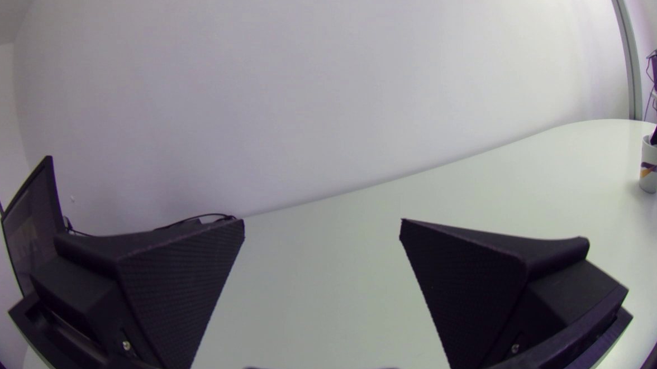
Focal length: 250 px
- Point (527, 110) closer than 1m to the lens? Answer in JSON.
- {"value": true}
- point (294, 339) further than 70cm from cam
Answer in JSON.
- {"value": false}
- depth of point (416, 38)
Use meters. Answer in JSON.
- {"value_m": 0.567}
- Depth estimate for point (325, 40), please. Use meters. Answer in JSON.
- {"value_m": 0.587}
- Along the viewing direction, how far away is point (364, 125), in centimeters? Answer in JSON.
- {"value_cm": 67.6}
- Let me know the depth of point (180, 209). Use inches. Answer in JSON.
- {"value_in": 33.1}
